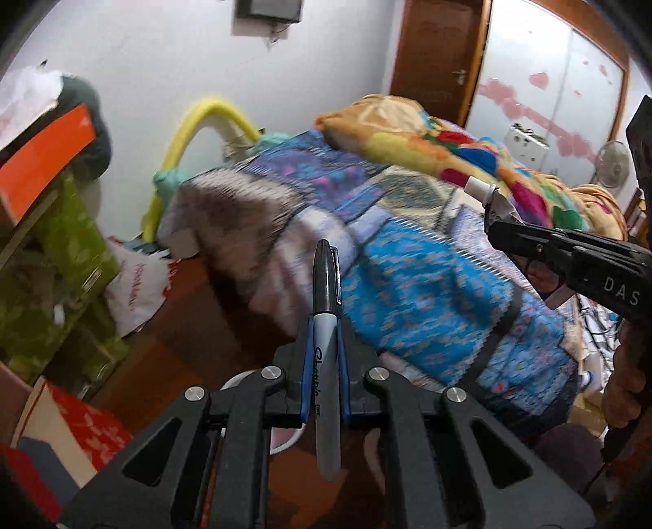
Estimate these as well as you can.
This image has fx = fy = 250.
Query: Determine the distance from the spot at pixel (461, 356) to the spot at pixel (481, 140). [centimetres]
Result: 109.7
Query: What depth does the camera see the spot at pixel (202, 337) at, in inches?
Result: 27.3
